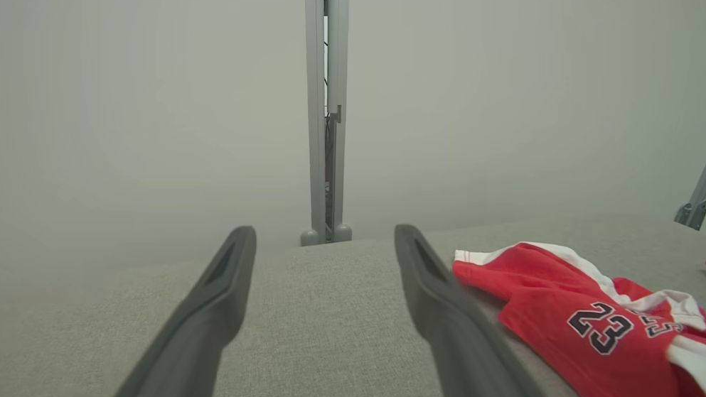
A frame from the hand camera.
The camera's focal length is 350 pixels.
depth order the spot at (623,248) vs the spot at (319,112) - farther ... the spot at (319,112)
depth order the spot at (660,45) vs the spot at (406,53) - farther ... the spot at (660,45)
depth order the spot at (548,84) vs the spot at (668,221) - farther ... the spot at (548,84)
